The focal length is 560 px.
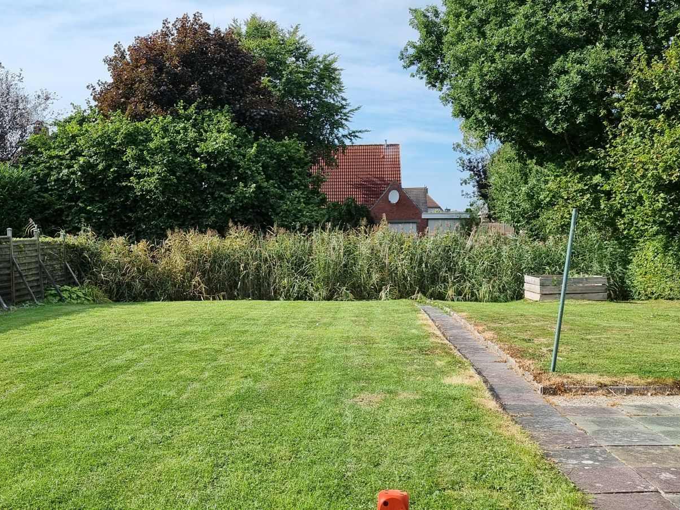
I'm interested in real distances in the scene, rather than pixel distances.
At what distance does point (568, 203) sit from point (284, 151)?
8780mm

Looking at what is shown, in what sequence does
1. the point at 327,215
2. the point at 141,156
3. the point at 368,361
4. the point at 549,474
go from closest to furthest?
the point at 549,474 < the point at 368,361 < the point at 141,156 < the point at 327,215

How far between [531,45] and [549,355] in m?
10.7

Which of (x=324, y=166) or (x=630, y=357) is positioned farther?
(x=324, y=166)

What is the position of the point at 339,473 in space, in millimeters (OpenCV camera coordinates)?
(-2, 1212, 3102)

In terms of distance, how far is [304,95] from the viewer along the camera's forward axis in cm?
2559

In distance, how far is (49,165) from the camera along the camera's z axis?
15990 mm

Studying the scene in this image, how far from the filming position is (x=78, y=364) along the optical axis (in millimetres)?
5412

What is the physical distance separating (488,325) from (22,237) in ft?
40.3

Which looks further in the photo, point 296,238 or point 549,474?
point 296,238

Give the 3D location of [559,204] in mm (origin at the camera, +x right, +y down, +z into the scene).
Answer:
(6148, -1420, 15759)

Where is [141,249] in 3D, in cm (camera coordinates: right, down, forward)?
(-456, -14, 1279)

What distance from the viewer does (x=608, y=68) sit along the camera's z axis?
13356 millimetres

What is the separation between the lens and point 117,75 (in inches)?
751

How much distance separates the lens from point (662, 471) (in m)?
3.16

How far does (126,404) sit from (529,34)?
13433 mm

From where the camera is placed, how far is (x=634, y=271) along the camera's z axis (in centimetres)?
1282

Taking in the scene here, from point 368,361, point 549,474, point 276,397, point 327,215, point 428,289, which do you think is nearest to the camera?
point 549,474

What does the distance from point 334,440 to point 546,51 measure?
44.8ft

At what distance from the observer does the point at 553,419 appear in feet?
13.3

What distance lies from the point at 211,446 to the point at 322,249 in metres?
9.10

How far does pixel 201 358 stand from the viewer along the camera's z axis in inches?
225
